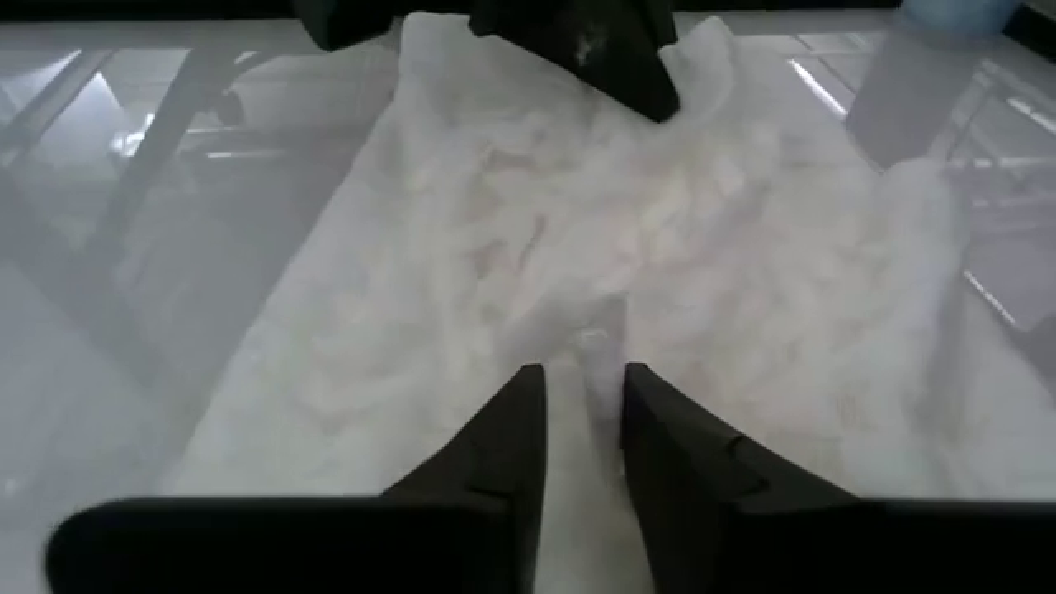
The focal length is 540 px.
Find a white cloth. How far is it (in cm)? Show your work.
Position in the image: (558, 233)
Endpoints: (269, 299), (987, 312)
Apparent span = sqrt((987 - 269)^2 + (312 - 299)^2) = 718 px
True span: about 23.3 cm
Depth = focal length * true span / apparent span = 540 * 23.3 / 718 = 17.5 cm
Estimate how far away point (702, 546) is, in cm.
6.7
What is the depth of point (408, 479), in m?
0.063
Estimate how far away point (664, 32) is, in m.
0.191
